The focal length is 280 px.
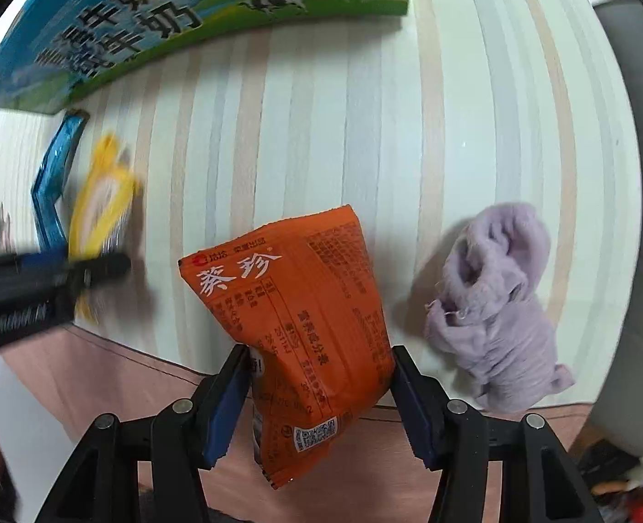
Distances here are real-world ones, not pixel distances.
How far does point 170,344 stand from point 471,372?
0.211 meters

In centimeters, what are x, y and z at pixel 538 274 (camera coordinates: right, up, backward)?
(11.5, -0.5, -11.6)

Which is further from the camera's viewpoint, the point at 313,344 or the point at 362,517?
the point at 362,517

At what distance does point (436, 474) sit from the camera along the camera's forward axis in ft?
0.503

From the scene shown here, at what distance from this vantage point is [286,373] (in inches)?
3.00

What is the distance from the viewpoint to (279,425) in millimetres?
84

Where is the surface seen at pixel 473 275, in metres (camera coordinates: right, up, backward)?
(0.076, -0.006, -0.127)

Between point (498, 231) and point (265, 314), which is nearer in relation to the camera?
point (265, 314)

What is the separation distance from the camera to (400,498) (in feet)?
0.532

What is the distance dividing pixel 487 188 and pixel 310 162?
0.101 m

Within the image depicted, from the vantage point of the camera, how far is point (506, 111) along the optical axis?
0.122 m

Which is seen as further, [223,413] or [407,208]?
[407,208]

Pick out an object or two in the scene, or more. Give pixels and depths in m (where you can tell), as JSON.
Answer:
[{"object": "lilac knitted cloth", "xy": [494, 306], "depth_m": 0.123}, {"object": "orange snack packet", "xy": [297, 333], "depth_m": 0.079}, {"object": "tabletop", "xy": [411, 159]}, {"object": "printed blue-and-green milk carton box", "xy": [147, 27]}]

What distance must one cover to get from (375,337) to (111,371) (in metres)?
0.260

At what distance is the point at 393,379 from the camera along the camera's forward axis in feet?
0.307

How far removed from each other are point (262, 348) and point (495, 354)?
12.5cm

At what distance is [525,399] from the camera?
125mm

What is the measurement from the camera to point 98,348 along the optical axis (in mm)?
203
